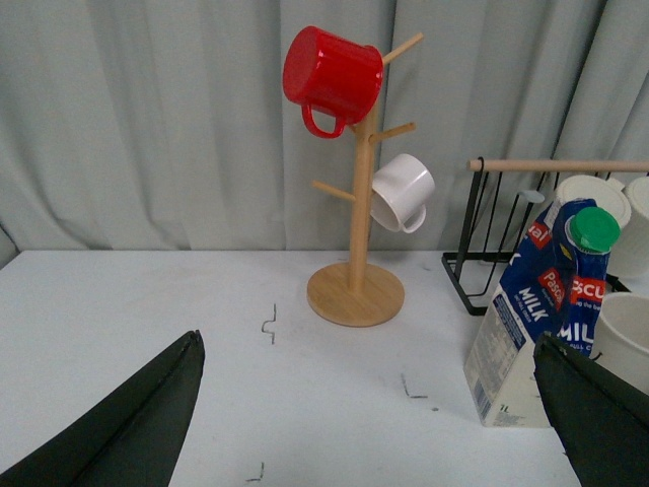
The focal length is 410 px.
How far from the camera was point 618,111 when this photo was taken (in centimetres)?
49.2

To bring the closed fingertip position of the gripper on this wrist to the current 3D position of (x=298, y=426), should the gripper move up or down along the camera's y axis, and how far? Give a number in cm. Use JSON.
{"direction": "down", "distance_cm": 13.7}

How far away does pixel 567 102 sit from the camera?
50.3 cm

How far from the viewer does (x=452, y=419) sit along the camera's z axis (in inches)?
14.52

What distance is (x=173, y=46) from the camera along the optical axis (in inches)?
16.70

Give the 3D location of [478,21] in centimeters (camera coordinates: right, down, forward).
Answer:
(16.4, -24.4, 43.0)

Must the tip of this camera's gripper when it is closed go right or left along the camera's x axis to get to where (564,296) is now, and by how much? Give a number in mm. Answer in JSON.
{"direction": "right", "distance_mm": 164}

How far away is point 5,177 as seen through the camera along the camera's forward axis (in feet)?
1.690

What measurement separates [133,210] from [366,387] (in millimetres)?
386

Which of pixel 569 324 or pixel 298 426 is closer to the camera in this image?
pixel 569 324

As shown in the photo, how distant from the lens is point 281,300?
0.516m

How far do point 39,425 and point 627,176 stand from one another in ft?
2.304

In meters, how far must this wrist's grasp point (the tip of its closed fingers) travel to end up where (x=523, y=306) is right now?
0.269

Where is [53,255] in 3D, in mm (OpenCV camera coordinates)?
(-406, 8, 601)

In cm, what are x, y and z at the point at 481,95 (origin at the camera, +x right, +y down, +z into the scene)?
(18.9, -18.6, 48.7)

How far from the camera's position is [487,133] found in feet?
1.693

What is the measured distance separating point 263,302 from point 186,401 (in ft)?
1.393

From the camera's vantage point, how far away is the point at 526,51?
461 mm

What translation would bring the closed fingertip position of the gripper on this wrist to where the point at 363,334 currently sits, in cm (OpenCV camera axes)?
(3.6, 7.5, 36.3)

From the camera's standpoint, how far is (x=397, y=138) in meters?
0.497

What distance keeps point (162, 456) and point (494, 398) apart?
0.329 metres

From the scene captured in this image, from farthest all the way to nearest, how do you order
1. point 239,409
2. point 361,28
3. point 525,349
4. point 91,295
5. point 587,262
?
point 91,295 → point 361,28 → point 239,409 → point 525,349 → point 587,262

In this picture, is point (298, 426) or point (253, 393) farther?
point (253, 393)

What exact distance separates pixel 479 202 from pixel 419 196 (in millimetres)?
119

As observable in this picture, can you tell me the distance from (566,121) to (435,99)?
180 millimetres

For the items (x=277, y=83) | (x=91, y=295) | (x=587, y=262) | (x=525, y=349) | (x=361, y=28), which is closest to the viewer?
(x=587, y=262)

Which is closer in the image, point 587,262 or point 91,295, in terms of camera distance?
point 587,262
